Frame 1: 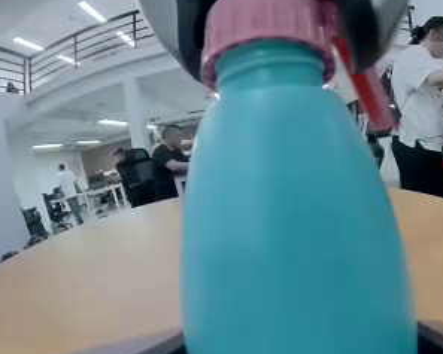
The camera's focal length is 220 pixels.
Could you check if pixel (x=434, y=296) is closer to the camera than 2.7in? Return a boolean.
False
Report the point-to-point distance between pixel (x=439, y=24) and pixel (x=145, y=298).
57.2in.
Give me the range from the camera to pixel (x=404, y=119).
34.2in.
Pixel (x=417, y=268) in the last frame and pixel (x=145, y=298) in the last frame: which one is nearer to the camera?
Pixel (x=417, y=268) in the last frame.
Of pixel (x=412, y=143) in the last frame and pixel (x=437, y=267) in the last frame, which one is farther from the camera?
Pixel (x=412, y=143) in the last frame.
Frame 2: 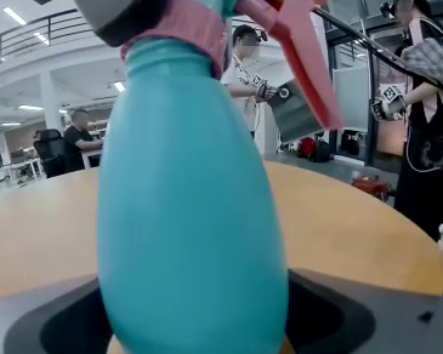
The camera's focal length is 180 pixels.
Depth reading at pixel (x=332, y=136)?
145.3in.
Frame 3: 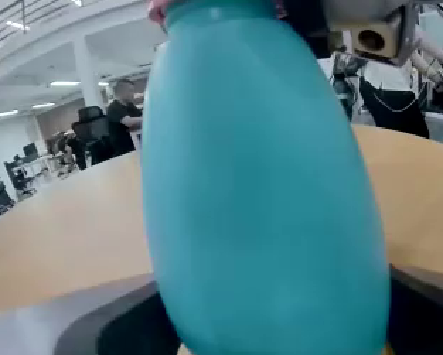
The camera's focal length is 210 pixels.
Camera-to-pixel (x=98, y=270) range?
7.8in.
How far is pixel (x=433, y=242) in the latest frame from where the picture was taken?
4.2in.
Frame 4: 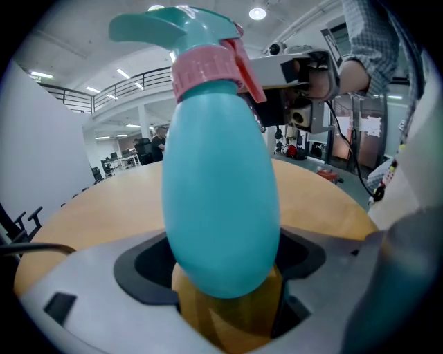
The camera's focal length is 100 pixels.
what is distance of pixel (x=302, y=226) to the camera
4.9in.
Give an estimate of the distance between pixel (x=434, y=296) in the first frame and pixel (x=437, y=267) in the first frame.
1.8in.
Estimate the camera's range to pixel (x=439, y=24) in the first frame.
26.2in.
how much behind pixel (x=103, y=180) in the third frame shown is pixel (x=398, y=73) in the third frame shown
14.3in.
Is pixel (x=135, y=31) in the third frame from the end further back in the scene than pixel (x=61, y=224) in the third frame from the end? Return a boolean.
False
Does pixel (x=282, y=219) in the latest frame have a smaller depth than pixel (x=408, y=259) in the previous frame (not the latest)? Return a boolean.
False
